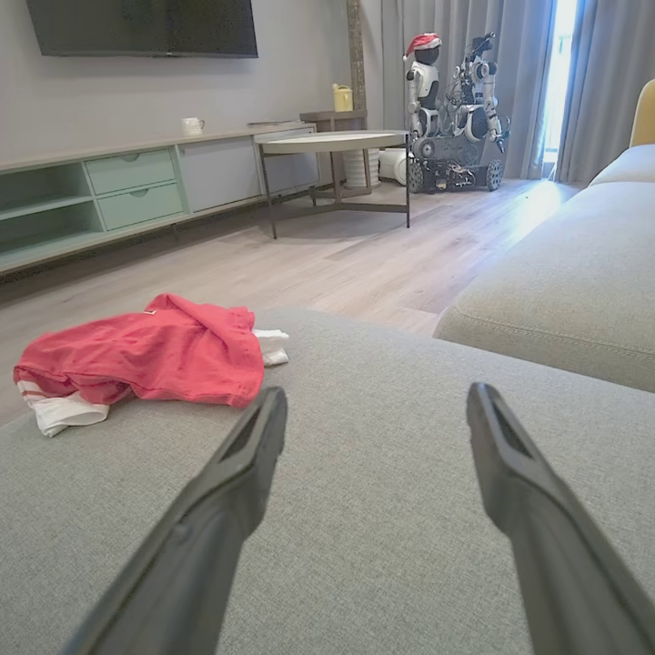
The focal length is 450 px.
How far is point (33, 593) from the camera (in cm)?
27.3
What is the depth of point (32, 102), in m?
1.887
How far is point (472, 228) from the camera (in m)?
2.347
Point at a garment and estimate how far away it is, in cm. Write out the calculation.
Location: (151, 350)
Opposite edges: (27, 348), (261, 351)
Apparent size = √((261 - 27)² + (351 - 348)²) = 234 px
Physical size ≈ 22.4 cm
Depth = focal length × physical size / apparent size = 450 × 22.4 / 234 = 43.1 cm
